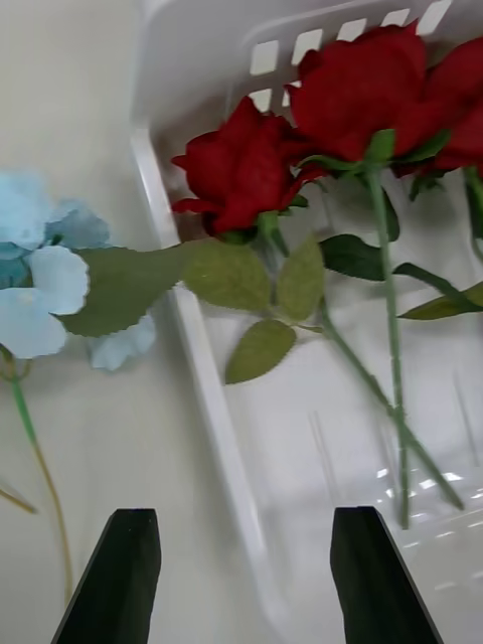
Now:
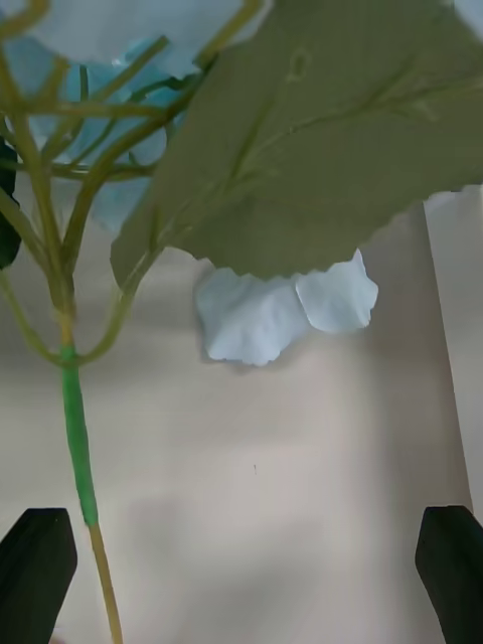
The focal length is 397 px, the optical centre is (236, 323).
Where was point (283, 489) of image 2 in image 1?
[130, 429]
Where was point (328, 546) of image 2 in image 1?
[156, 457]
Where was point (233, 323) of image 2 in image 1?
[98, 352]
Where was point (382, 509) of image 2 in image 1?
[181, 437]
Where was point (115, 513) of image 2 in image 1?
[51, 445]
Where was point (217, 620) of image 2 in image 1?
[104, 495]
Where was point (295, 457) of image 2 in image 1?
[134, 413]
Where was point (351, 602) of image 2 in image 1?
[170, 484]
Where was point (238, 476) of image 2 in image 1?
[108, 424]
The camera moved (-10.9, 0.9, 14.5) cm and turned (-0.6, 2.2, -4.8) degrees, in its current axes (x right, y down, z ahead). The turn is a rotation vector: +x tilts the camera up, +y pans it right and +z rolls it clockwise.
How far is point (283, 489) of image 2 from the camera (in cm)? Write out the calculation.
In image 1: (130, 429)
Lens distortion: small
Corrected for the turn = (130, 429) rotated by (0.6, -2.2, 4.8) degrees = (105, 416)
Shift in x = 105 - 283 = -178 px
Pixels from centre = 105 - 236 = -131 px
Depth = (focal length * move right - pixels from centre * move ahead) / shift = (397 * (-10.9) - (-131) * 14.5) / (-178) = (-4327.3 - (-1899.5)) / (-178) = -2427.8 / (-178) = 13.6 cm
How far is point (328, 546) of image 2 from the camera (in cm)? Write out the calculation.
In image 1: (156, 457)
Lens distortion: small
Corrected for the turn = (156, 457) rotated by (0.6, -2.2, 4.8) degrees = (129, 446)
Shift in x = 129 - 328 = -199 px
Pixels from centre = 129 - 236 = -107 px
Depth = (focal length * move right - pixels from centre * move ahead) / shift = (397 * (-10.9) - (-107) * 14.5) / (-199) = (-4327.3 - (-1551.5)) / (-199) = -2775.8 / (-199) = 13.9 cm
